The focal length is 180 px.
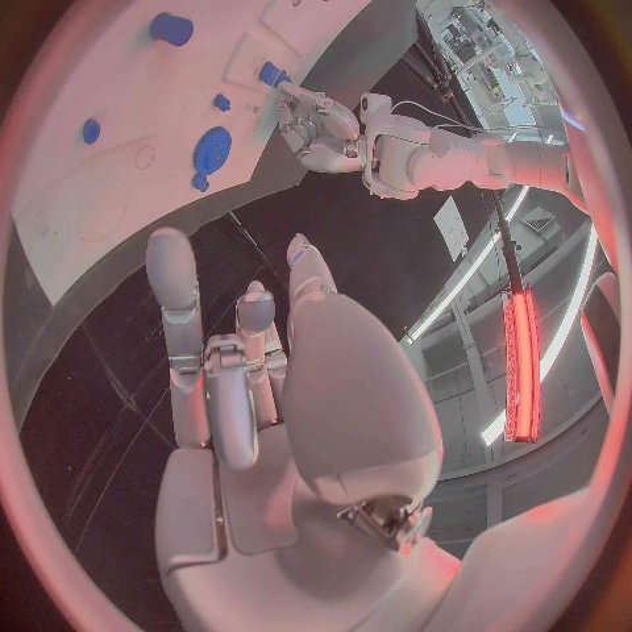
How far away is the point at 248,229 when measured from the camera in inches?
40.44

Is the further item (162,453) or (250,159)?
(162,453)

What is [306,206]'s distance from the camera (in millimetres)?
951

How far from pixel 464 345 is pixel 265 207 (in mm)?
2570

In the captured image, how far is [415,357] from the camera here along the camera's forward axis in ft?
8.045

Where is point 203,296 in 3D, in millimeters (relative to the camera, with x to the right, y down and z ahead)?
(-476, -69, 725)

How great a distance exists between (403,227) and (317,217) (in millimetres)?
517

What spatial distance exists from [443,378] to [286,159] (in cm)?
310.9

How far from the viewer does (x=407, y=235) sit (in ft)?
3.115

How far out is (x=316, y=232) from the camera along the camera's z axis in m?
1.005

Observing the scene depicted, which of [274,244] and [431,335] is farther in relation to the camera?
[431,335]

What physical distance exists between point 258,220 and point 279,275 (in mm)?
306

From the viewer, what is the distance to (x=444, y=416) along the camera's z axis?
1986mm

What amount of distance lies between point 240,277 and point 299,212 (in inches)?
17.71

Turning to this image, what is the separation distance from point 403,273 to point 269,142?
3.230 feet

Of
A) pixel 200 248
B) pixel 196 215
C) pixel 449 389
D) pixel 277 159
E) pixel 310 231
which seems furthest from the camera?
pixel 449 389

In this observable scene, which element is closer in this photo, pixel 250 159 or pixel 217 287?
pixel 250 159

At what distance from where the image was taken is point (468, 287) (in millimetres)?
2271

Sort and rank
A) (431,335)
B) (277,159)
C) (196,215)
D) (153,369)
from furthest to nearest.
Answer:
(431,335) > (153,369) > (277,159) > (196,215)

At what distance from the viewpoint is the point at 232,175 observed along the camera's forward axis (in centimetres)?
28.8

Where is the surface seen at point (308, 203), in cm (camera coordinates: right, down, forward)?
(-0.3, -50.8, 93.5)

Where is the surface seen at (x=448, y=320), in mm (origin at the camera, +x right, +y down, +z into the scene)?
(2367, 62, 2511)

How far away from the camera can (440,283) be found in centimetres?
101.1
